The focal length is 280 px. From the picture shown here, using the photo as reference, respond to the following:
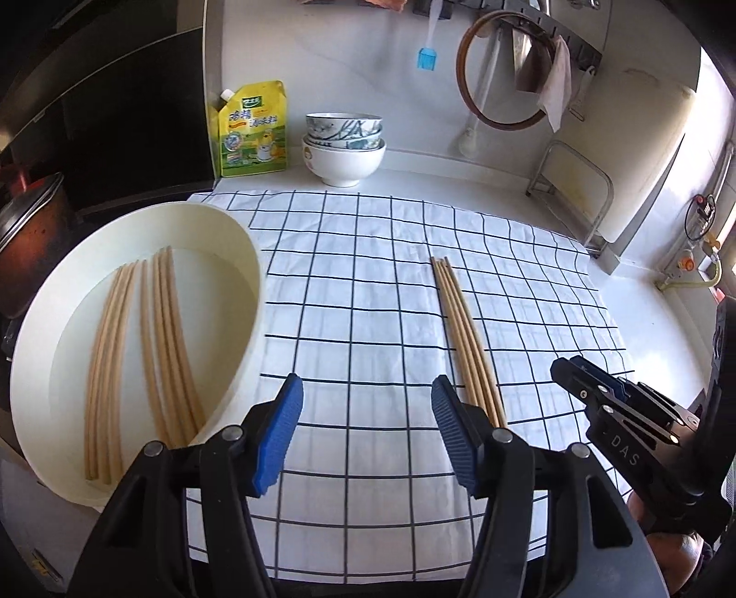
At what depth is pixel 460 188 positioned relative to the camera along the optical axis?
0.498m

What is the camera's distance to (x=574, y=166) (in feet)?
1.285

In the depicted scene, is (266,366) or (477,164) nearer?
(266,366)

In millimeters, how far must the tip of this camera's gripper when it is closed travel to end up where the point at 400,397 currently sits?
103

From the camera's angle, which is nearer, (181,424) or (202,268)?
(181,424)

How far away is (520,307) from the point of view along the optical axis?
309 mm

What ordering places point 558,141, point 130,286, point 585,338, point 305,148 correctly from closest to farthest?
point 130,286
point 585,338
point 305,148
point 558,141

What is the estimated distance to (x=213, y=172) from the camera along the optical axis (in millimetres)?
392

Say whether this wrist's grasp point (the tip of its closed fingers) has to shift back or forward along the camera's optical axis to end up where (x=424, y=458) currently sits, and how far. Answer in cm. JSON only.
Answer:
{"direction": "forward", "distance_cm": 6.1}

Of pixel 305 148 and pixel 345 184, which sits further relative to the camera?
pixel 345 184

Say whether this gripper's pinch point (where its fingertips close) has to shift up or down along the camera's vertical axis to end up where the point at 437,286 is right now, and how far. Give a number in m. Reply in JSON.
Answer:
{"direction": "up", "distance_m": 0.059}

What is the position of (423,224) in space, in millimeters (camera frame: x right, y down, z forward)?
(78, -118, 376)

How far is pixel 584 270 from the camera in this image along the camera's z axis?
386mm

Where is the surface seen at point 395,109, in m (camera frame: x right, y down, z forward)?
(0.051, -0.362, 0.417)

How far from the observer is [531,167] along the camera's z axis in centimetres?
50.5

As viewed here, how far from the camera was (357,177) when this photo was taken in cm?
40.8

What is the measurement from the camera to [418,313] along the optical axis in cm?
28.0

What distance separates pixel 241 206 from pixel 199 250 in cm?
12.5

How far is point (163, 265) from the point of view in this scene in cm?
24.3

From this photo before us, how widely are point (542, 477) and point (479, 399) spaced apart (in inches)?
6.78

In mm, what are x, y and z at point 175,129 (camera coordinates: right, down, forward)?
(-313, -291, 309)

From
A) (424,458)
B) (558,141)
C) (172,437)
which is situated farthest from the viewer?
(558,141)

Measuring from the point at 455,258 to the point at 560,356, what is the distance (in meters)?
0.181

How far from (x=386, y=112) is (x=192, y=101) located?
13.30 inches

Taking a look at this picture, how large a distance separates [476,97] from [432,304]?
1.400 feet

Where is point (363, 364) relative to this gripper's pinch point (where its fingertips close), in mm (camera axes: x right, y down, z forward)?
(-3, 13, 107)

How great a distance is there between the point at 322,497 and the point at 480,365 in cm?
17.9
